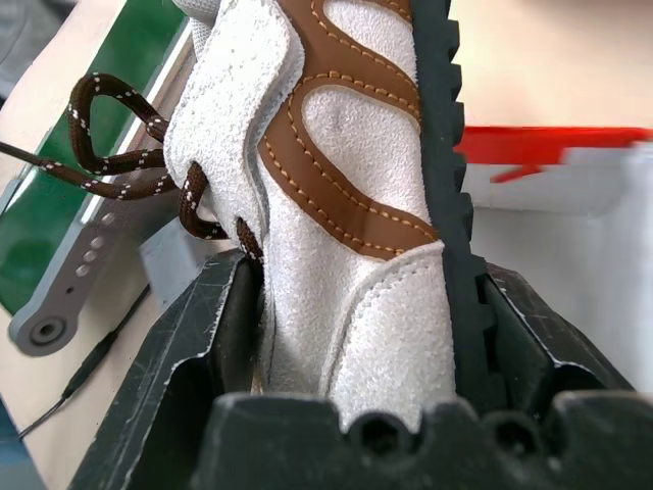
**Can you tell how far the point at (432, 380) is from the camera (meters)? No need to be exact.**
The depth is 0.07 m.

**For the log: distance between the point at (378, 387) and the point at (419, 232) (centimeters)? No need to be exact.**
The distance is about 3 cm.

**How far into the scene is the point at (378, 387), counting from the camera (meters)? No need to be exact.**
Approximately 0.07 m.

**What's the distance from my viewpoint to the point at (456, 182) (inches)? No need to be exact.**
Around 4 in.

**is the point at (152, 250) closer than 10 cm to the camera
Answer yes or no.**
no

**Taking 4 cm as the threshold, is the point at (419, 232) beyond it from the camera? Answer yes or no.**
yes

